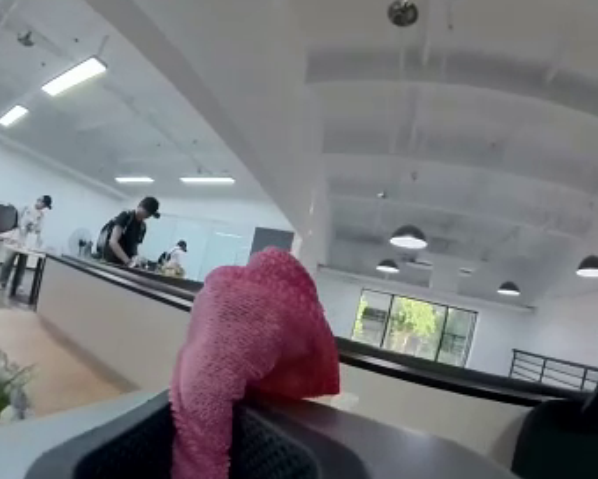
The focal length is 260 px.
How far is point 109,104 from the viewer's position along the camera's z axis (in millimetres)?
3317

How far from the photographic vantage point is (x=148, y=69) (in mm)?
2759

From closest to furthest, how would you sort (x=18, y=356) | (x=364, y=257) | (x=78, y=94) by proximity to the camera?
(x=18, y=356)
(x=78, y=94)
(x=364, y=257)

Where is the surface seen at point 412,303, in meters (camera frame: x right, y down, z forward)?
(2.556, 1.364, 5.980)

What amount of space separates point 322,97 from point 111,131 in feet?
12.430

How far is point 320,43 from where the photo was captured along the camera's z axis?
105.46 inches

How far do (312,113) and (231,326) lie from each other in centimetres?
397.8

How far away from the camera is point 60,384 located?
363 mm

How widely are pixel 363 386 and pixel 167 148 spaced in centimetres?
526.4

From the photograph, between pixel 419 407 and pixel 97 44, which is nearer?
pixel 419 407

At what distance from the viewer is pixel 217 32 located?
139.2cm

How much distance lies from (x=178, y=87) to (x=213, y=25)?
0.449 m

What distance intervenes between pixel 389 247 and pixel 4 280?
7.553 metres

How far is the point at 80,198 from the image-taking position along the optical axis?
4.589 metres

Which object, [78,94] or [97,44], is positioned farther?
[78,94]

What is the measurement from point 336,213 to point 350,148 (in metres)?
1.980

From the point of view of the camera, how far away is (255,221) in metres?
5.395

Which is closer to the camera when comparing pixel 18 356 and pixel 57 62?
pixel 18 356

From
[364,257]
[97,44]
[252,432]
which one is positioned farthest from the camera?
[364,257]

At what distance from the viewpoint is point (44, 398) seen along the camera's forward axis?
296 mm

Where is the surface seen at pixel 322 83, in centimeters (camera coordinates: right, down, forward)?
(36.8, -185.5, 309.7)

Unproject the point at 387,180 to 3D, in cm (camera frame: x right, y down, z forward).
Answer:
(161.6, -104.8, 495.7)

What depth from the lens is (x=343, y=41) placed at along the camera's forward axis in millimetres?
2636
